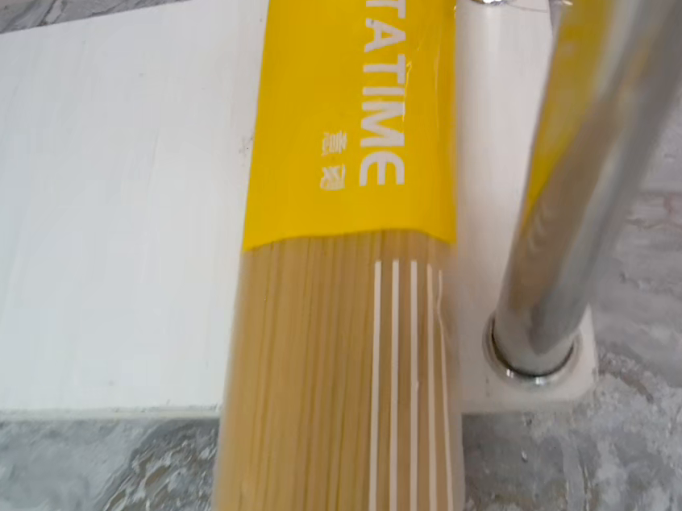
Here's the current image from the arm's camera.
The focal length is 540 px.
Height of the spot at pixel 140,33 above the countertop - 66 millimetres
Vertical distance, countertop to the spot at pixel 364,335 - 92 millimetres
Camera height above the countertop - 252 millimetres
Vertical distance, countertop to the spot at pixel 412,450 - 90 millimetres
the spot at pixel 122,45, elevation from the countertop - 66 millimetres
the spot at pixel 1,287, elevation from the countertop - 64 millimetres
